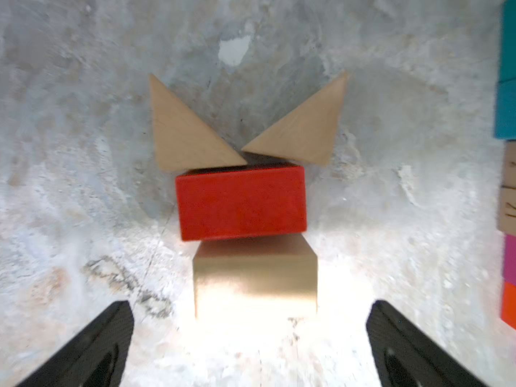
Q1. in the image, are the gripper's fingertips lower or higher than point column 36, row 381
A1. In the image, the gripper's fingertips appear higher than point column 36, row 381.

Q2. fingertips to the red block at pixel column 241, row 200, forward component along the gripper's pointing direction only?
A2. About 3.3 cm along the axis.

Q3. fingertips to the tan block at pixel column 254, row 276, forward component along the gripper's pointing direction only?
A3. About 2.1 cm along the axis.

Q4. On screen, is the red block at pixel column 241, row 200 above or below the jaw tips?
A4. The red block at pixel column 241, row 200 appears above the jaw tips in the image.

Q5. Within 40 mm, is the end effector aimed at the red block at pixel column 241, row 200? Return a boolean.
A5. True

